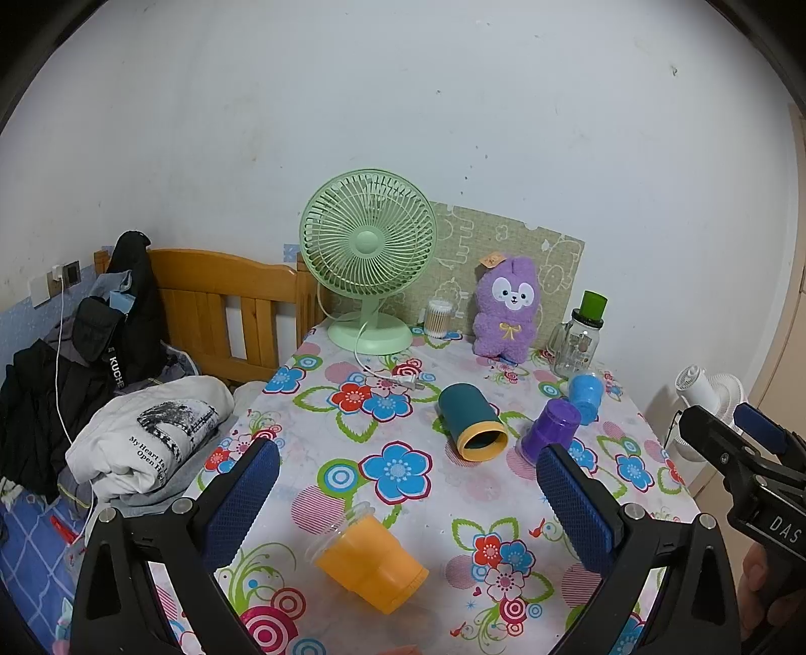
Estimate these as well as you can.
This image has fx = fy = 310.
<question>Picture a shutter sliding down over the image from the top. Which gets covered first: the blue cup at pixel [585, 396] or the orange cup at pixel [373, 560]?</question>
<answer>the blue cup</answer>
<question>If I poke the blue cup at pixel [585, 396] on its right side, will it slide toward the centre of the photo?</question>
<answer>yes</answer>
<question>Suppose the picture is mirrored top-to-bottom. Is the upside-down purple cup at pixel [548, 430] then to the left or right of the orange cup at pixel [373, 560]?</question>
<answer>right</answer>
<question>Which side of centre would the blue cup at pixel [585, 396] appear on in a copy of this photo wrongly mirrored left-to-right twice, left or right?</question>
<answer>right</answer>
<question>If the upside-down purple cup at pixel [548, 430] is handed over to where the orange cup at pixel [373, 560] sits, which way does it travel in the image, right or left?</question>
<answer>left</answer>
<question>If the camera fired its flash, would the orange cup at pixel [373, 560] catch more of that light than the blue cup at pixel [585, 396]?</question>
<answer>yes</answer>
